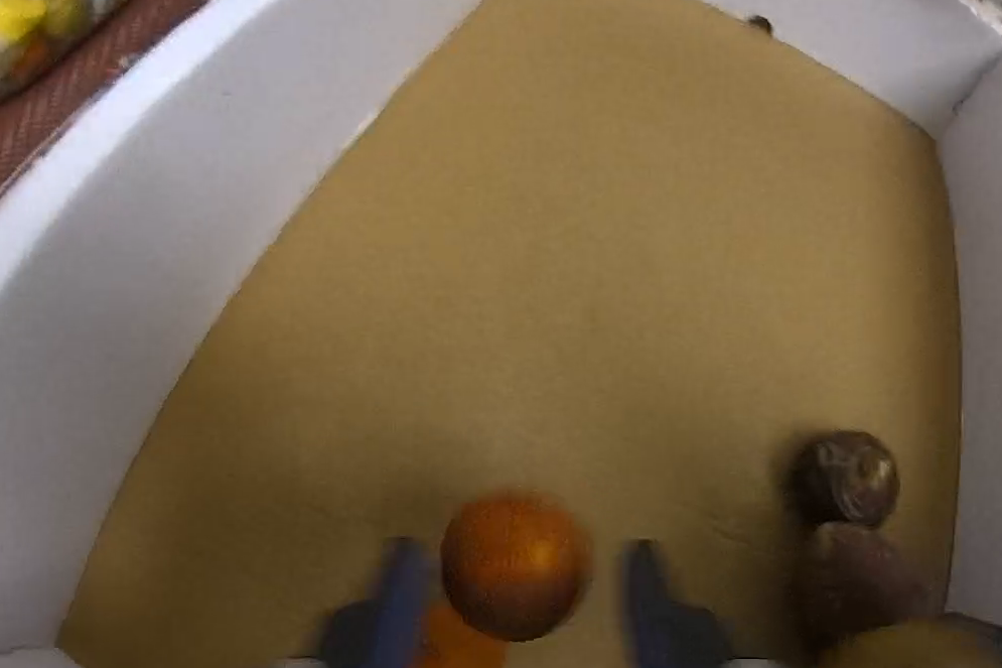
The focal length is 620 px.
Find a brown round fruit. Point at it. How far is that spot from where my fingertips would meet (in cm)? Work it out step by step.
Where the fingertips would meet: at (516, 558), depth ≈ 13.1 cm
Brown round fruit: at (512, 549), depth ≈ 10.6 cm
Ahead = object depth − fingertip depth = 10.6 − 13.1 = -2.5 cm
Right of the fingertips ≈ -0.1 cm
Down from the fingertips ≈ -0.8 cm
Total distance = √(ahead² + right² + down²) = √((-2.5)² + (-0.1)² + (-0.8)²) = 2.6 cm
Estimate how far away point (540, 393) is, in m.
0.200
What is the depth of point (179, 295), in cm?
15.7
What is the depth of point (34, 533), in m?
0.120
